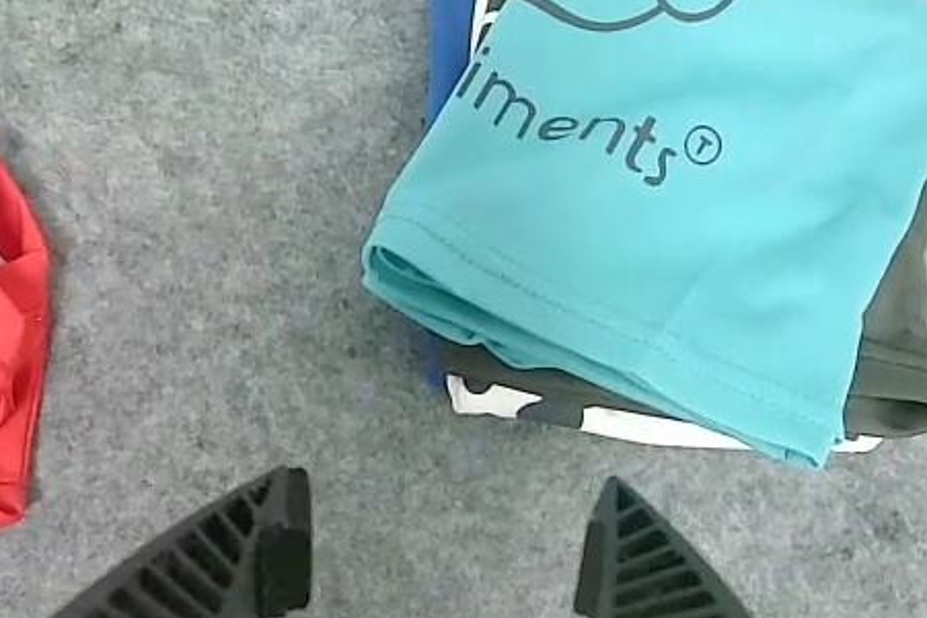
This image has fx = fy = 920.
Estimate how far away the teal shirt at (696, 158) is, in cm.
26.5
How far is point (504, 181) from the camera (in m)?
0.265
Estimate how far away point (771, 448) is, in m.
0.247
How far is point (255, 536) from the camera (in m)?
0.118
